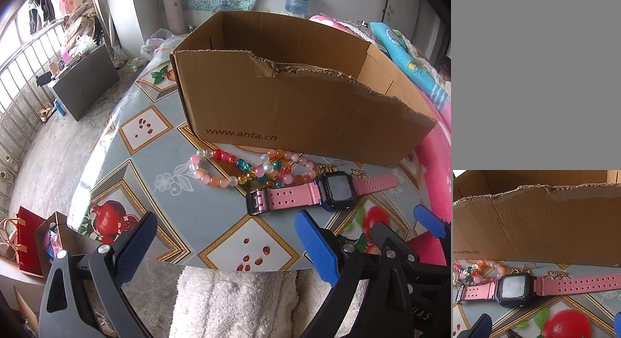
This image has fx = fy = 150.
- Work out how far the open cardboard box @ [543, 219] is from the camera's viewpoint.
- 14.2 cm, roughly.
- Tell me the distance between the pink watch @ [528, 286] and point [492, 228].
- The distance is about 8.0 cm.
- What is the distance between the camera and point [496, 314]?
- Approximately 16.7 cm.
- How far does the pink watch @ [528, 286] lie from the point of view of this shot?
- The pink watch @ [528, 286] sits about 16.5 cm away.
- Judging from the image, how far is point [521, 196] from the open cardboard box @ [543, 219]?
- ~3.1 cm
